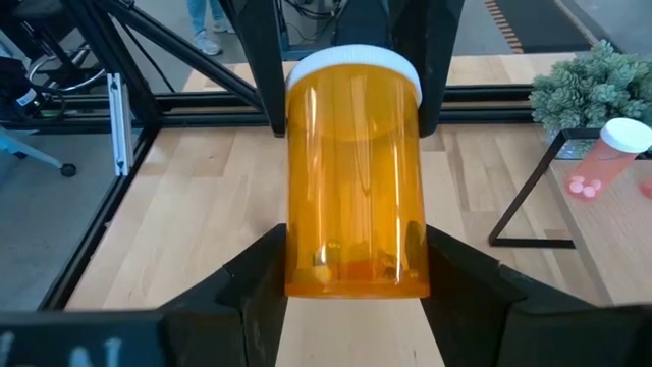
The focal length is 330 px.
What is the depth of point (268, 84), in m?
0.10
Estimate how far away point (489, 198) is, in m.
0.43
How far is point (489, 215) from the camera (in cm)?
41.5
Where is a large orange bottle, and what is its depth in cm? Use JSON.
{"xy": [357, 223], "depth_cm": 8.4}
